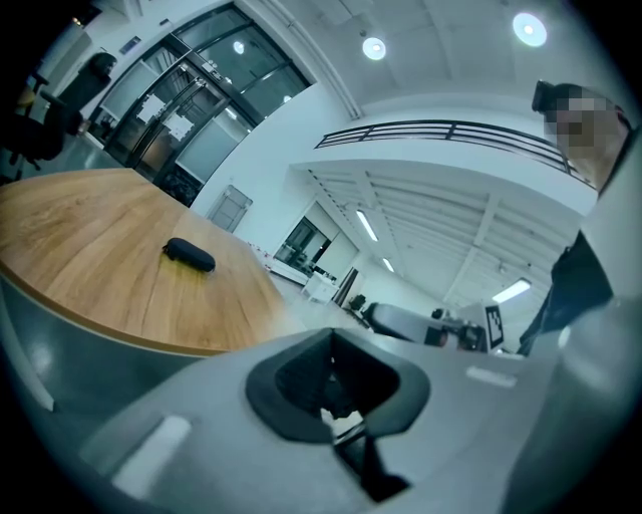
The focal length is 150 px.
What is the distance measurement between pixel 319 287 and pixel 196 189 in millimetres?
3705

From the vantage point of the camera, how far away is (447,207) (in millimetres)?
1676

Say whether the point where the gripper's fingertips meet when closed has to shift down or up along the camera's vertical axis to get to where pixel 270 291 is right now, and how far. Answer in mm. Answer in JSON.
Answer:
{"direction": "down", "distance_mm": 106}

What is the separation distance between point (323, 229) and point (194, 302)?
4568 mm

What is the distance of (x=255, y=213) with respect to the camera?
3.07m

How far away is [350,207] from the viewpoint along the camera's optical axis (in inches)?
140.07

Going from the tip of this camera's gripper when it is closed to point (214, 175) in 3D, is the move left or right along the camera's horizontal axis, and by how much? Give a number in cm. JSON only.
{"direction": "left", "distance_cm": 221.8}

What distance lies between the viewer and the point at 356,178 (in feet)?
7.62

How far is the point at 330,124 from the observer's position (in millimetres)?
3079

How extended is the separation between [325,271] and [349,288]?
1178 mm

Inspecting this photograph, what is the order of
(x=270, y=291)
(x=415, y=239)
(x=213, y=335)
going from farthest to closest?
1. (x=415, y=239)
2. (x=270, y=291)
3. (x=213, y=335)

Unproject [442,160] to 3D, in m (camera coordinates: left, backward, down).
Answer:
(-1.095, -1.093, -0.905)

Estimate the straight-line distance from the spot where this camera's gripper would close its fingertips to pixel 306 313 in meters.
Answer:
3.42

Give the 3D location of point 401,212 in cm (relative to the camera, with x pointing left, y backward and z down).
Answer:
(-131.9, -249.3, -76.4)

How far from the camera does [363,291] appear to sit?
18.004 ft

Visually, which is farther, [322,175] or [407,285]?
[407,285]

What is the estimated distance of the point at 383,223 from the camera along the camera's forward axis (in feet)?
10.46

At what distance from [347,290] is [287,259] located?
2537 mm

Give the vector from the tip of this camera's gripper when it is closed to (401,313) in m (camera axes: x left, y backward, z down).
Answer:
(-0.061, -0.017, 0.001)

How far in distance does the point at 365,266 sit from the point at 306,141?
463.0cm

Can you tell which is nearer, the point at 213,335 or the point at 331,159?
the point at 213,335

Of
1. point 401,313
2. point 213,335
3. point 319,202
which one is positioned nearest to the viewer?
point 401,313

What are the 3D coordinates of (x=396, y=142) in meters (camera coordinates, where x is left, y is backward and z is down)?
(-0.865, -1.545, -1.421)

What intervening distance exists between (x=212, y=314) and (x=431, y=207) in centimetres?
253.2

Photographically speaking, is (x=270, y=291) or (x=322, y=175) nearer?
(x=270, y=291)

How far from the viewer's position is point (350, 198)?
3254 mm

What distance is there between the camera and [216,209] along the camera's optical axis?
255.8 centimetres
